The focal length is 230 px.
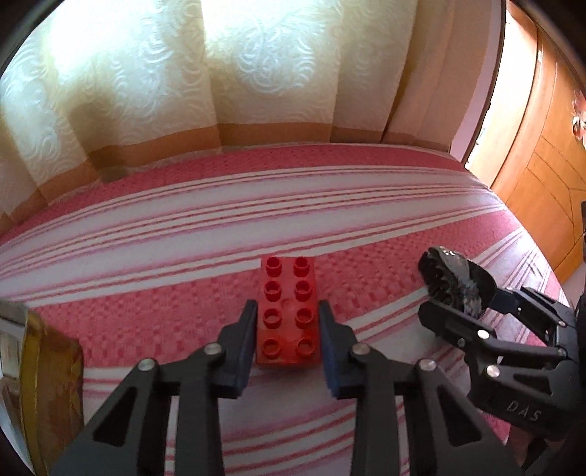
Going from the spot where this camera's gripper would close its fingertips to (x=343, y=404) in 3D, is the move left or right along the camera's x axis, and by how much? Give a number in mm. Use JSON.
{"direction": "right", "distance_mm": 31}

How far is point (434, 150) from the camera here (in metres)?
0.38

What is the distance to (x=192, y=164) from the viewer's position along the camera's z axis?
226mm

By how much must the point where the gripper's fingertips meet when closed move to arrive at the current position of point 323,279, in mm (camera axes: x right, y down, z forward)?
(25, -15, 19)

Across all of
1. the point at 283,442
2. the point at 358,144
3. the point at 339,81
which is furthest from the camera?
the point at 358,144

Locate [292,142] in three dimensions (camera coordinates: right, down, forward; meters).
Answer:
(0.007, -0.142, 0.273)

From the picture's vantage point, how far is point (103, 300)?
0.383ft

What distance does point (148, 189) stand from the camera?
19.4 cm

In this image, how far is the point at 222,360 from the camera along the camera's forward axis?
7.3 centimetres

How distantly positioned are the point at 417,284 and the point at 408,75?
0.31m

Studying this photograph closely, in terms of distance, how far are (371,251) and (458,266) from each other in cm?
7.2

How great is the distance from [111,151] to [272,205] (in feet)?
0.69

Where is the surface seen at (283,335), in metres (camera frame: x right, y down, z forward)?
(-0.002, 0.040, 0.101)

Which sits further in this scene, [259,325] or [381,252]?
[381,252]

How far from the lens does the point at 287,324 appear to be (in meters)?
0.10

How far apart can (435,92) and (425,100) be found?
0.115ft

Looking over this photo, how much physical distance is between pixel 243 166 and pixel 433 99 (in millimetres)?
356

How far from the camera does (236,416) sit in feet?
0.29

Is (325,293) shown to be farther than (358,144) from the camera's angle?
No

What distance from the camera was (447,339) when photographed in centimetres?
9.5

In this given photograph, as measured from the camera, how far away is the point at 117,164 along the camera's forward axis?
0.665ft

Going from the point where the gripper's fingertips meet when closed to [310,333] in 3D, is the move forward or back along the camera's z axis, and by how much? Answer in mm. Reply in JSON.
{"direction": "back", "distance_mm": 28}

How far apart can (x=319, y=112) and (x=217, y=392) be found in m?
0.30

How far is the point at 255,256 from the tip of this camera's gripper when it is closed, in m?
0.05

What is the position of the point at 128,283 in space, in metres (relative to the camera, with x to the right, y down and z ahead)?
(-0.113, 0.023, 0.129)

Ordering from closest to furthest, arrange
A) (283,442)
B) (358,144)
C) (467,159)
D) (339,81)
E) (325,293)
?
(283,442) < (325,293) < (339,81) < (358,144) < (467,159)
